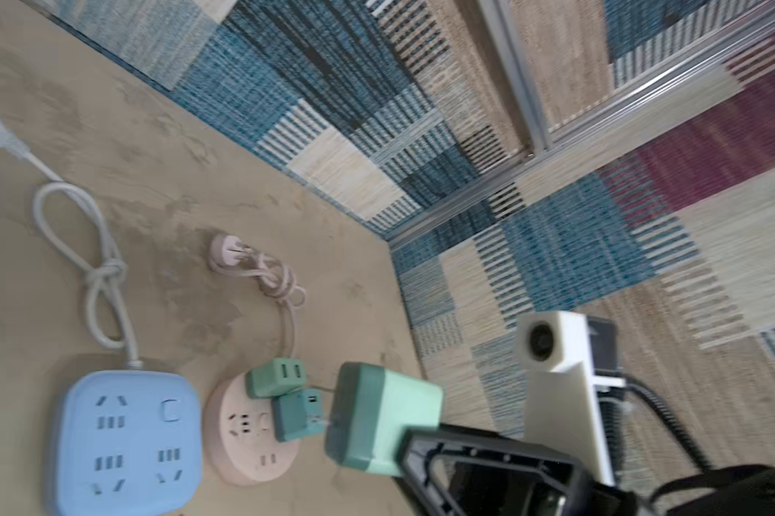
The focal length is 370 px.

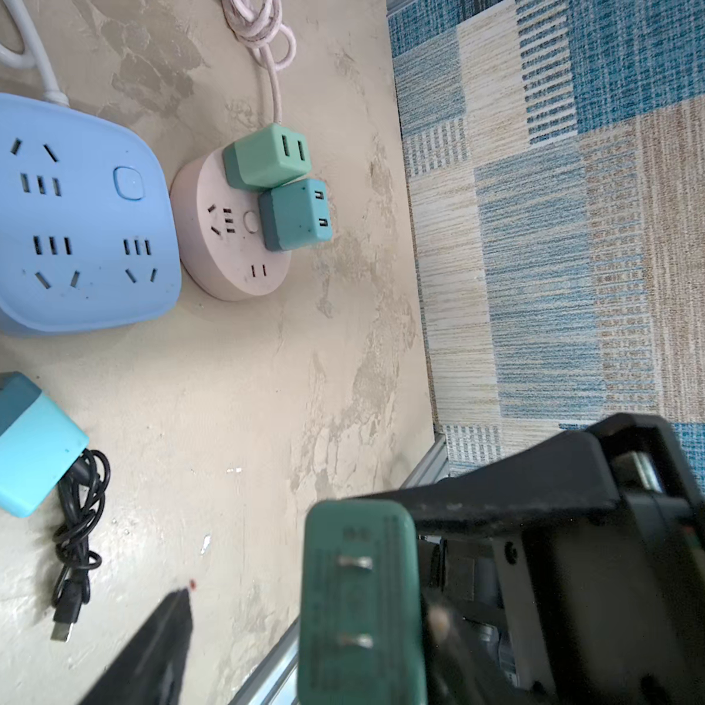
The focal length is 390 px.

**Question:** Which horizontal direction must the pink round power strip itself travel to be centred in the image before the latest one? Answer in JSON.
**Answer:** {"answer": "right"}

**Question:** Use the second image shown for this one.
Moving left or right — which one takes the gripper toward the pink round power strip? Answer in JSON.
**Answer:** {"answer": "left"}

